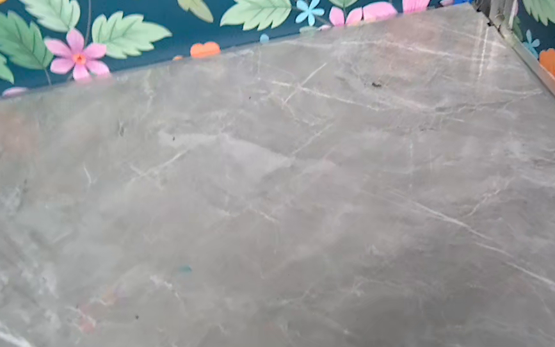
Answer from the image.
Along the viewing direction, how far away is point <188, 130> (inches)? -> roughly 15.6 in
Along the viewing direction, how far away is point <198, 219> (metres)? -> roughly 0.333 m
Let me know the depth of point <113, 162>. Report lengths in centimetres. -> roughly 38.8 cm
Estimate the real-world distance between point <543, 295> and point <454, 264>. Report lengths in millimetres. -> roughly 52 mm
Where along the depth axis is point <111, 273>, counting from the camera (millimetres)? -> roughly 318 mm
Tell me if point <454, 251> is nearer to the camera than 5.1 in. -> no
